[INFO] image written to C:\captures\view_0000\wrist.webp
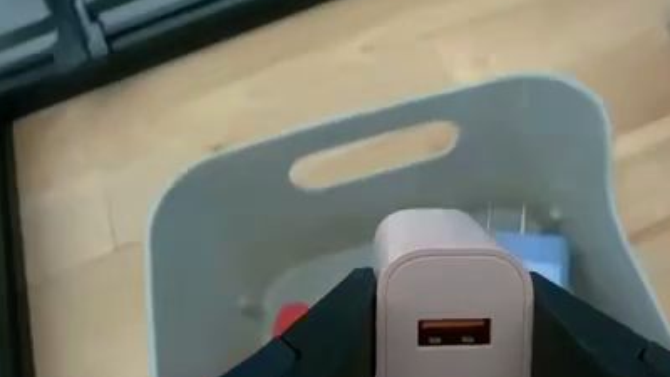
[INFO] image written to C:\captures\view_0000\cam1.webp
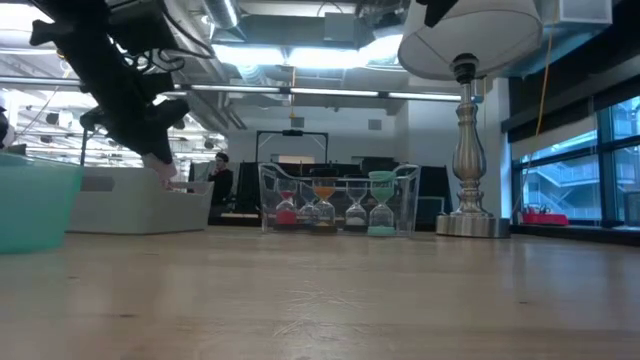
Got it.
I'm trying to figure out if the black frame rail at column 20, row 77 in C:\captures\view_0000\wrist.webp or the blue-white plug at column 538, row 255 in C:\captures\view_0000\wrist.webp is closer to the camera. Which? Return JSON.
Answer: {"value": "blue-white plug"}
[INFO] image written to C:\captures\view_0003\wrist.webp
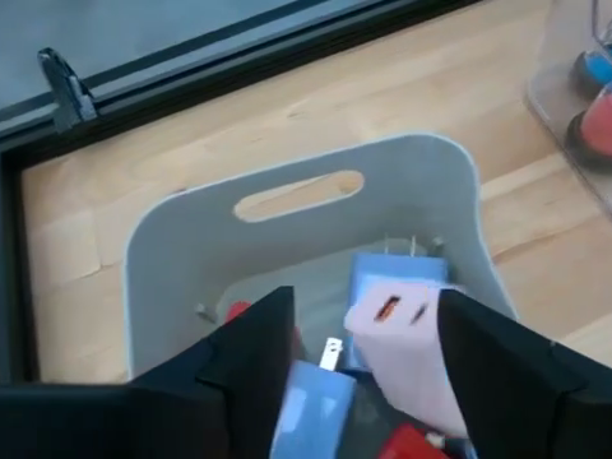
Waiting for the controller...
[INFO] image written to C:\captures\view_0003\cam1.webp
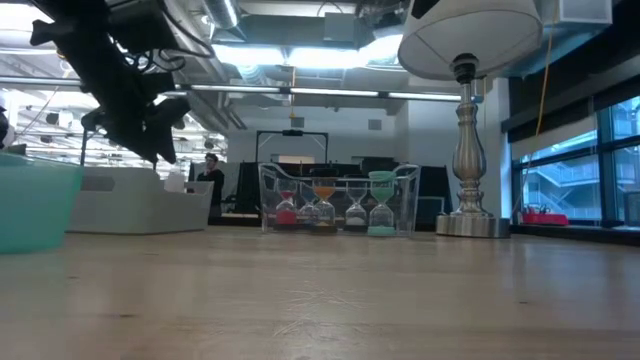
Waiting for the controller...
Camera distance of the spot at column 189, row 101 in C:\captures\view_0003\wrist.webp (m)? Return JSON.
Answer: {"value_m": 0.296}
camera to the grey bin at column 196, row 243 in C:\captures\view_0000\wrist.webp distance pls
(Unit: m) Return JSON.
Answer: {"value_m": 0.177}
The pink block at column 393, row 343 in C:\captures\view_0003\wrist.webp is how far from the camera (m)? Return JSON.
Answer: {"value_m": 0.143}
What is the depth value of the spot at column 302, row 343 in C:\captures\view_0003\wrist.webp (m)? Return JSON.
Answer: {"value_m": 0.209}
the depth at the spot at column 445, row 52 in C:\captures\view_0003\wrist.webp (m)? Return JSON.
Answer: {"value_m": 0.296}
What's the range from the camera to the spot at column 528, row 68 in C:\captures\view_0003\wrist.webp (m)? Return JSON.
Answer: {"value_m": 0.281}
